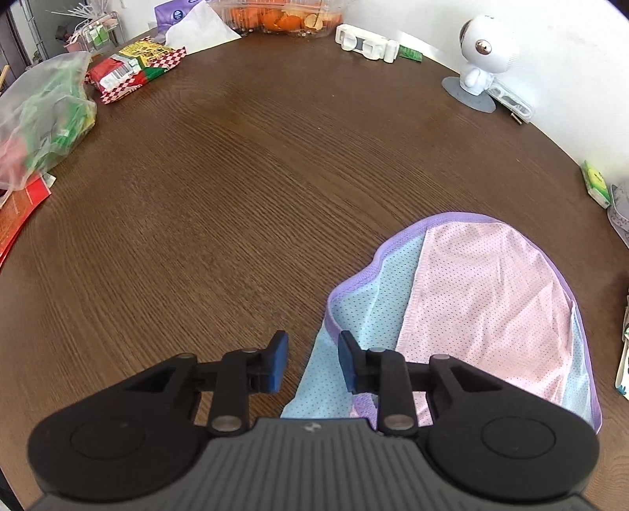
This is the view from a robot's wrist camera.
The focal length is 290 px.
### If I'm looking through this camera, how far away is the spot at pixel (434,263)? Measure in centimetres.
21 cm

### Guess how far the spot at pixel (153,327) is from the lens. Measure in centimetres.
18 cm

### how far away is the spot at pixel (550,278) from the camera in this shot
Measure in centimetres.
21 cm

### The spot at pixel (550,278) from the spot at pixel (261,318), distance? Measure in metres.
0.26 m

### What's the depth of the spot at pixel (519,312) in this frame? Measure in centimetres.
20 cm

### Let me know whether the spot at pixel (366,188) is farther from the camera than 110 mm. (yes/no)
yes

